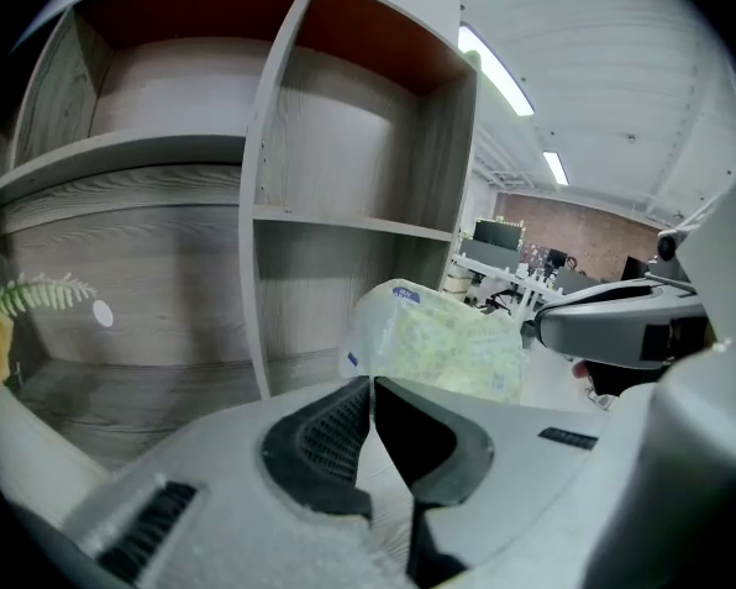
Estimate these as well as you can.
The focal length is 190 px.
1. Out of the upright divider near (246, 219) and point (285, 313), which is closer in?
the upright divider near (246, 219)
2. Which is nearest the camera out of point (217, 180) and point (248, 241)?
point (248, 241)
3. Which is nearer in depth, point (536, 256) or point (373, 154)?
point (373, 154)
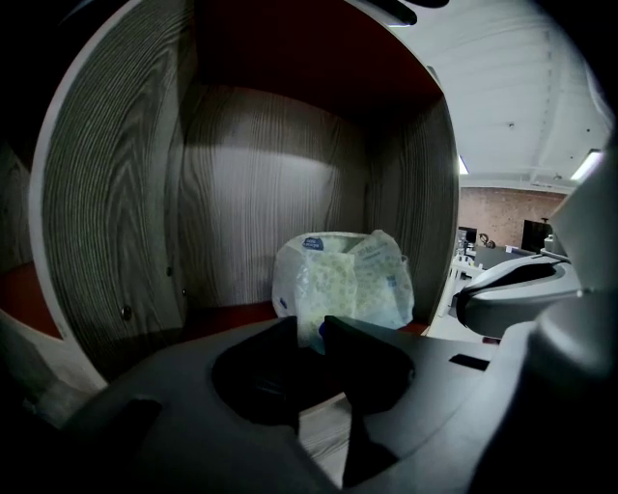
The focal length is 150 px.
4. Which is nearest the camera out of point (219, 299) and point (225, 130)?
point (225, 130)
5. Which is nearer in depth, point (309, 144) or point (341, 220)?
point (309, 144)
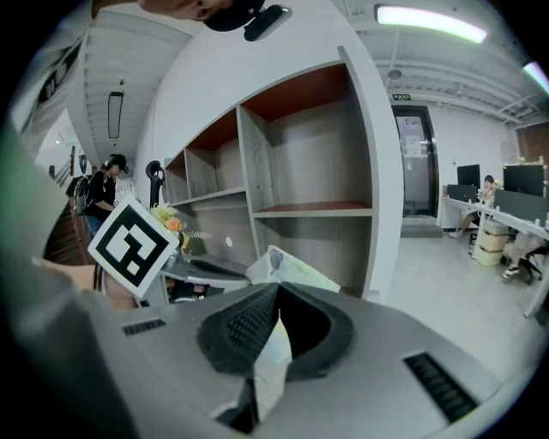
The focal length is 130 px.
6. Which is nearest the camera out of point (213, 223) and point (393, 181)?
point (393, 181)
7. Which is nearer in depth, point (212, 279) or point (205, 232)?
point (212, 279)
